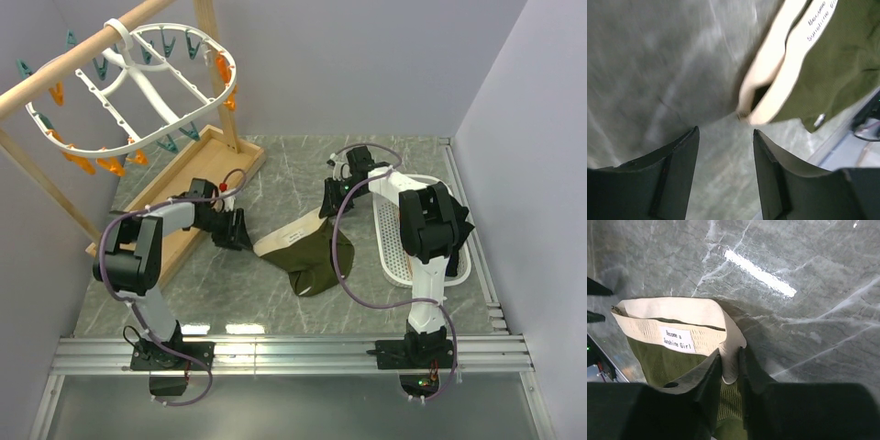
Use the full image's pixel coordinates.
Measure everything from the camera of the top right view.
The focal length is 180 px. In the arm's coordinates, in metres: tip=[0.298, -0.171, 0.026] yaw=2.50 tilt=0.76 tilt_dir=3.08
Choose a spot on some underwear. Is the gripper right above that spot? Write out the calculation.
Underwear: pixel (834, 59)
Spot straight below the gripper: (714, 123)
Offset right in the picture: about 0.158 m
Offset up in the picture: about 0.041 m
Picture right, in the arm's axes = (cos(yaw), sin(yaw)) = (cos(2.50), sin(2.50)) = (-0.801, 0.598)
Picture up, in the arm's axes = (-sin(yaw), cos(yaw)) = (-0.598, -0.801)
Move = offset right * picture right + offset up * picture up = 0.158 * (-0.801, 0.598) + 0.041 * (-0.598, -0.801) = (-0.151, 0.062) m
Goal = tip + move = (0.298, -0.171) + (-0.151, 0.062) = (0.147, -0.109) m
Distance to move = sqrt((-0.151)^2 + 0.062^2) = 0.163 m
Lined up (within 0.02 m)? 0.163 >= 0.02, so no
